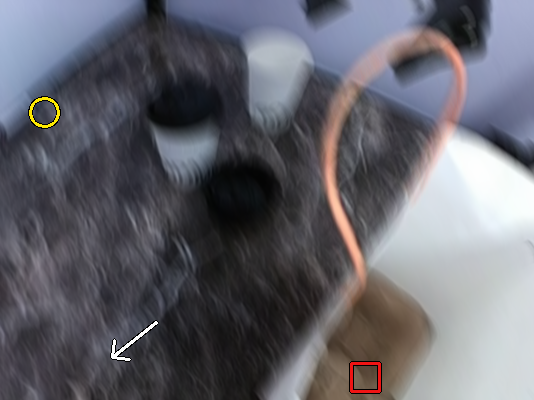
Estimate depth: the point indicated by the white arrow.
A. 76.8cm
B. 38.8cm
B

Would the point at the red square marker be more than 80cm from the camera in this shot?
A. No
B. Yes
A

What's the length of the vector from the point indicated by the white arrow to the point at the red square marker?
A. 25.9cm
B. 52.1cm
A

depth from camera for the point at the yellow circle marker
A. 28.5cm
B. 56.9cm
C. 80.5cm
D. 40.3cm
B

